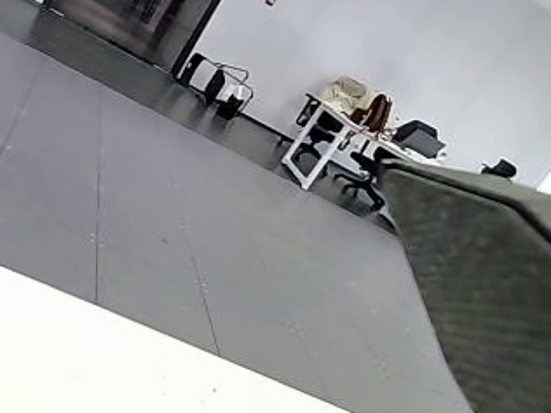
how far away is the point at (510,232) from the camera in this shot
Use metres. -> Approx. 0.073 metres.
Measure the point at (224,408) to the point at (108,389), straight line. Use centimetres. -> Approx. 11.4 centimetres.
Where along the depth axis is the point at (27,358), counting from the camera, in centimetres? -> Approx. 37.6 centimetres.
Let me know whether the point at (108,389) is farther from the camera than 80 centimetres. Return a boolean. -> False
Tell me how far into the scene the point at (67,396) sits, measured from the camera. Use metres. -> Approx. 0.372 metres.
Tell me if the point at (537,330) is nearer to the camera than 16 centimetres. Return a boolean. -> True
